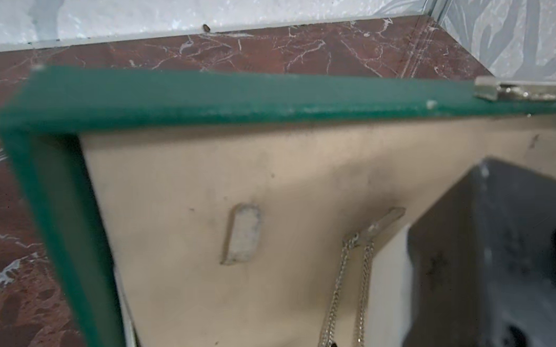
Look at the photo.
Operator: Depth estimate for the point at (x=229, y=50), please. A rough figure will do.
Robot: 465 mm
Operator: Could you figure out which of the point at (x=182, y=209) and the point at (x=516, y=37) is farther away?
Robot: the point at (x=516, y=37)
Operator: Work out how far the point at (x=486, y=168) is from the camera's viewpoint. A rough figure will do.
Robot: 68 mm
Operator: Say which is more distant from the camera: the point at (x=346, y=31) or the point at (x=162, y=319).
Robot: the point at (x=346, y=31)
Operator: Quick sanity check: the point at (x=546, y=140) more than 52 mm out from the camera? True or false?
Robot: true
